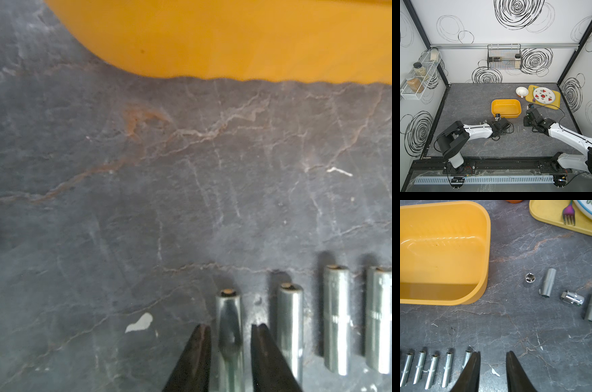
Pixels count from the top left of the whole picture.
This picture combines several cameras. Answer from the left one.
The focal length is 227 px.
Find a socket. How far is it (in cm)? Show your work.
Location: (229, 327)
Endpoints: (217, 347), (243, 346)
Size in the image = √((243 - 217)² + (347 - 346)²) = 26 px
Actual size ≈ 1.1 cm
Depth = focal length · actual size / size in the image = 227 · 1.1 / 26 = 9.6 cm
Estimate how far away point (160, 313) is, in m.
0.100
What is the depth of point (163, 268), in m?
0.101
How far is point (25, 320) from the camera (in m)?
0.091
